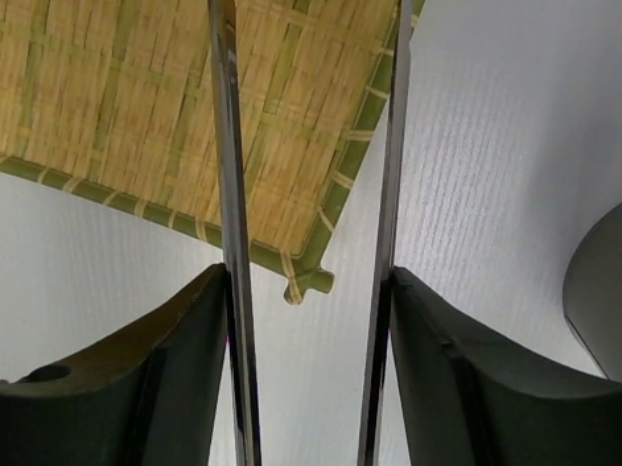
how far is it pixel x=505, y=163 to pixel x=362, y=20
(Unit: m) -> 0.087 metres
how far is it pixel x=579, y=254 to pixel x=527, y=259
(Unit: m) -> 0.023 metres
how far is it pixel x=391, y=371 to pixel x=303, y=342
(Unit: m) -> 0.048 metres
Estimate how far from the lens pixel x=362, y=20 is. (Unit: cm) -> 19.9 centimetres
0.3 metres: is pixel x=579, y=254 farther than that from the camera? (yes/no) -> No
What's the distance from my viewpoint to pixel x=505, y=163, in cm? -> 22.2 centimetres
